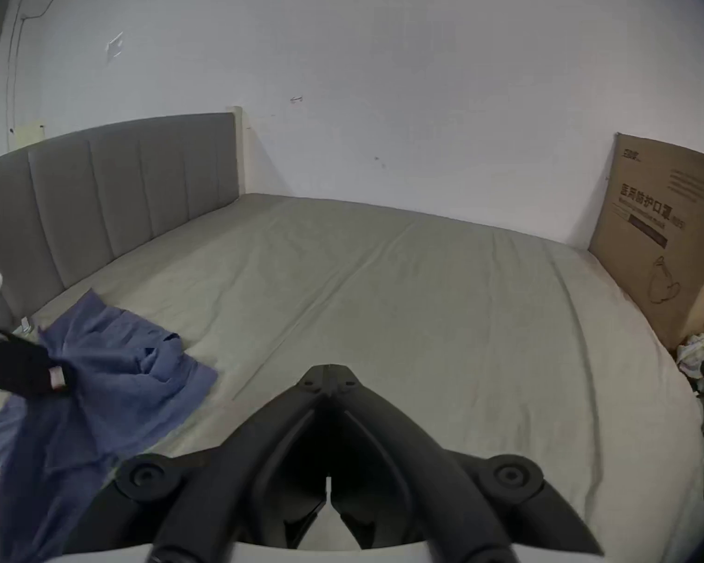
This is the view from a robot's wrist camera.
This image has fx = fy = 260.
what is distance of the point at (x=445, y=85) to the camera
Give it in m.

I'd estimate 0.672 m.

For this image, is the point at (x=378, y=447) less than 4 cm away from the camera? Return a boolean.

False

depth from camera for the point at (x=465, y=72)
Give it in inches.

That's 24.7 in.

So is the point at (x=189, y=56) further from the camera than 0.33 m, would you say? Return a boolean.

True

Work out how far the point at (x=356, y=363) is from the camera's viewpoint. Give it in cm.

Estimated at 34.2 cm.

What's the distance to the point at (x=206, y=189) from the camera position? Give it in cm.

Around 79.8 cm.

